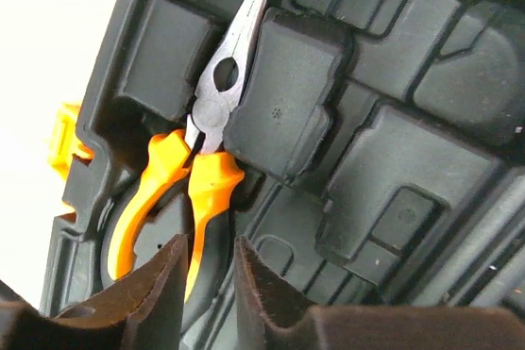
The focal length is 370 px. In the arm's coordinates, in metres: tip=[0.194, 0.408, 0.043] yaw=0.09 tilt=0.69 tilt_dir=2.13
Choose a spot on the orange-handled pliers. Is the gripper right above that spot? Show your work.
Orange-handled pliers: at (216, 175)
Where the gripper would land: (212, 243)
Error right in the picture ≈ 0.004 m
Error up in the picture ≈ 0.029 m
Picture right, in the arm's axes = (cos(yaw), sin(yaw)) = (cos(0.09), sin(0.09)) = (0.996, 0.090)
Picture up, in the arm's axes = (-sin(yaw), cos(yaw)) = (-0.090, 0.996)
Move = error right * picture right + error up * picture up = 0.004 * (0.996, 0.090) + 0.029 * (-0.090, 0.996) = (0.001, 0.029) m
Target = tip + move = (0.194, 0.408) + (0.001, 0.029) = (0.195, 0.437) m
Length of the move = sqrt(0.001^2 + 0.029^2) = 0.029 m
Lined up (within 0.02 m)? 0.029 >= 0.02, so no
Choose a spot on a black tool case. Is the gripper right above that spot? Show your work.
Black tool case: at (378, 133)
Where the gripper would land: (212, 243)
Error right in the picture ≈ 0.059 m
Error up in the picture ≈ 0.047 m
Picture right, in the arm's axes = (cos(yaw), sin(yaw)) = (cos(0.09), sin(0.09)) = (0.996, 0.090)
Picture up, in the arm's axes = (-sin(yaw), cos(yaw)) = (-0.090, 0.996)
Move = error right * picture right + error up * picture up = 0.059 * (0.996, 0.090) + 0.047 * (-0.090, 0.996) = (0.055, 0.052) m
Target = tip + move = (0.194, 0.408) + (0.055, 0.052) = (0.249, 0.460) m
Length of the move = sqrt(0.055^2 + 0.052^2) = 0.076 m
Lined up (within 0.02 m)? 0.076 >= 0.02, so no
